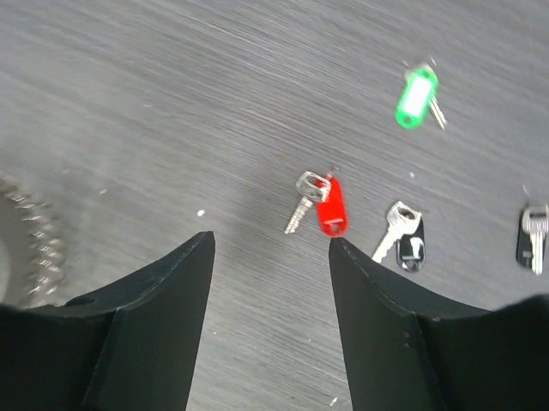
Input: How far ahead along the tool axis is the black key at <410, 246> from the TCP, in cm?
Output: Approximately 6.4 cm
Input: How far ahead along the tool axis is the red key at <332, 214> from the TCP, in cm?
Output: Approximately 8.3 cm
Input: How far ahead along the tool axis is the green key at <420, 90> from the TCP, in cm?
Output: Approximately 16.0 cm
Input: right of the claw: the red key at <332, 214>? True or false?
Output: True
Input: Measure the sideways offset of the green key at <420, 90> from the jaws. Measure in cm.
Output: Right by 11.8 cm
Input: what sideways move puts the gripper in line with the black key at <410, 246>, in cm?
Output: Right by 10.9 cm
